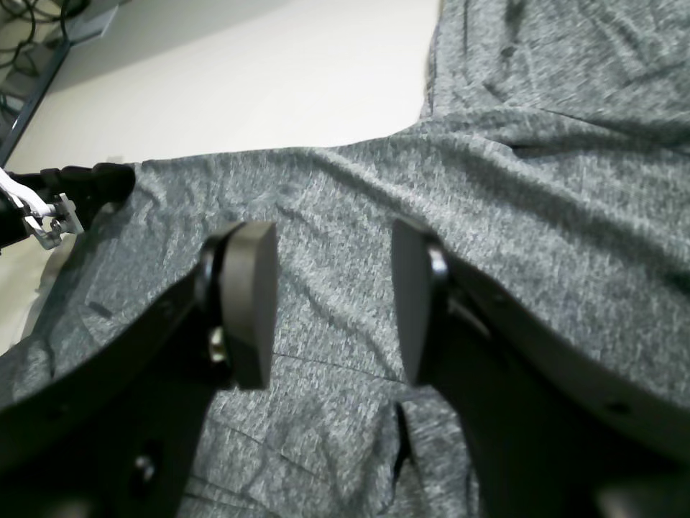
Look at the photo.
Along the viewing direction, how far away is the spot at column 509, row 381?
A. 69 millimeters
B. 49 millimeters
A
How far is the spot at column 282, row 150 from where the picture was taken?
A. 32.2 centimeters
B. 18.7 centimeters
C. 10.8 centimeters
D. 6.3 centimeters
A
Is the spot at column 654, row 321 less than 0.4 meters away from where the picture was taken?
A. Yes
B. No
A
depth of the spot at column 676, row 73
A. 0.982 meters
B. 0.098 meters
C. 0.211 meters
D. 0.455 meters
C
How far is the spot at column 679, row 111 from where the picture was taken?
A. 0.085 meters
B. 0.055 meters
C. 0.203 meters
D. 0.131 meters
C
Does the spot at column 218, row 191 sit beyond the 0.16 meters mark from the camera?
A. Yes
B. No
A
